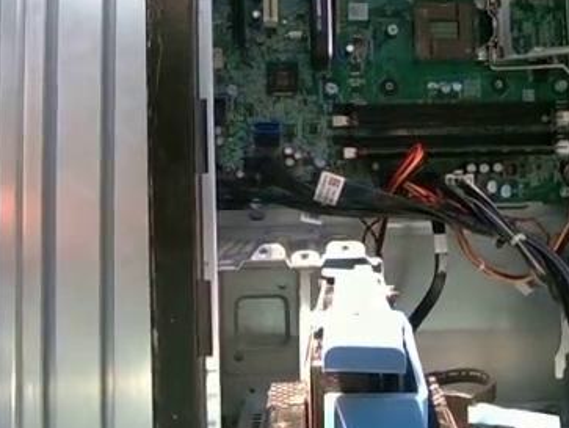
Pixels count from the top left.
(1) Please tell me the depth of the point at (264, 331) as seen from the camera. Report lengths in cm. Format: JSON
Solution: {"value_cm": 43.4}
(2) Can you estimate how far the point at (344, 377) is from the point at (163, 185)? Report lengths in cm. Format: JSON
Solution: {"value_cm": 14.9}
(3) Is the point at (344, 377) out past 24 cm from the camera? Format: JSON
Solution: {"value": false}
